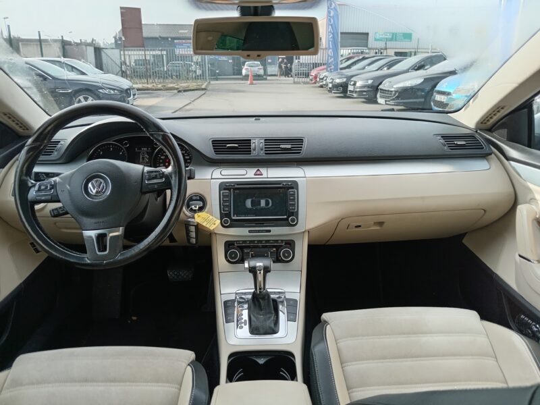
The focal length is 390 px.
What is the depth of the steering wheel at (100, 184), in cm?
88.8
